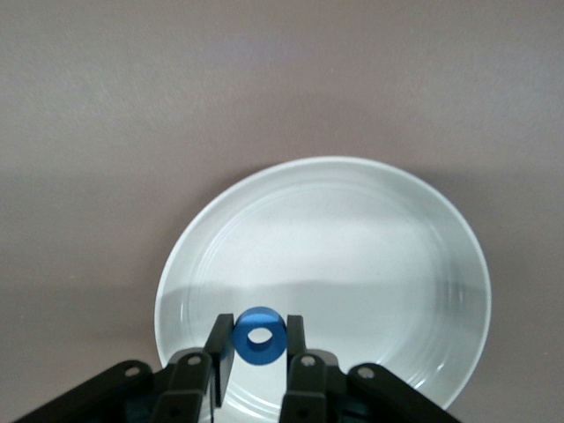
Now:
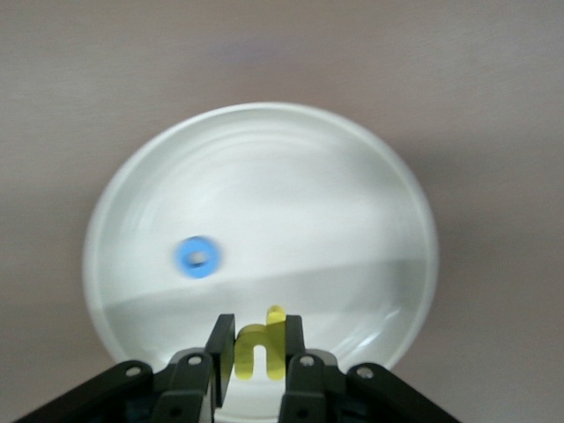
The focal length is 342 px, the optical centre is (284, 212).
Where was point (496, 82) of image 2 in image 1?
out of view
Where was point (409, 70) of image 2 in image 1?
[483, 135]
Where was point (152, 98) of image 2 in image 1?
[236, 134]
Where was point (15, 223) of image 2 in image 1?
[83, 238]
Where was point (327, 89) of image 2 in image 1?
[403, 144]
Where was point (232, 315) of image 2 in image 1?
on the gripper
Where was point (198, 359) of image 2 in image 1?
on the gripper
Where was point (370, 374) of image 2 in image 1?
on the gripper
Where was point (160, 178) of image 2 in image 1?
[235, 213]
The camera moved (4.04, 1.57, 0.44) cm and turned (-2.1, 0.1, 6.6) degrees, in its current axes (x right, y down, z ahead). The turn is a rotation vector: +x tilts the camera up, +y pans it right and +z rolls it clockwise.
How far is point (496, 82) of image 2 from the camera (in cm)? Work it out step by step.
Match in image 1: out of view, so can't triangulate
Estimated depth ≈ 20.4 cm
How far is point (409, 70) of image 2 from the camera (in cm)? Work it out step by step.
Match in image 1: (483, 135)
Lens distortion: small
Corrected for the turn = (483, 135) rotated by (2.1, -0.1, -6.6) degrees = (473, 99)
Parallax in x = 473 - 409 = 64 px
Pixels from centre = 473 - 284 = 189 px
Depth = (focal length × move right - pixels from centre × move ahead) / parallax = (342 × 4.04 - 189 × 0.44) / 64 = (1381.68 - 83.16) / 64 = 1298.52 / 64 = 20.3 cm
